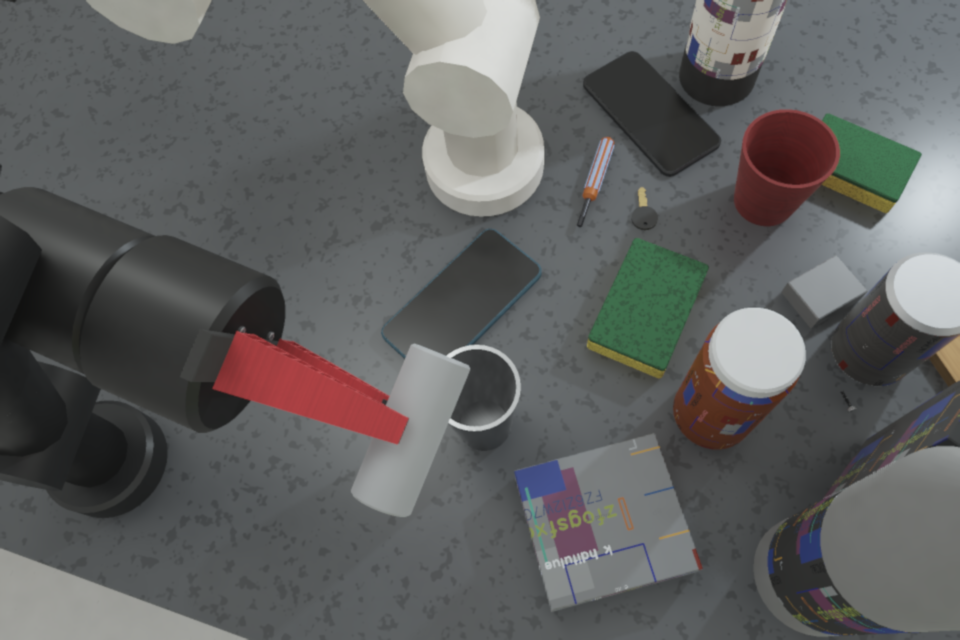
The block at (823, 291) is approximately 5.7 centimeters in width.
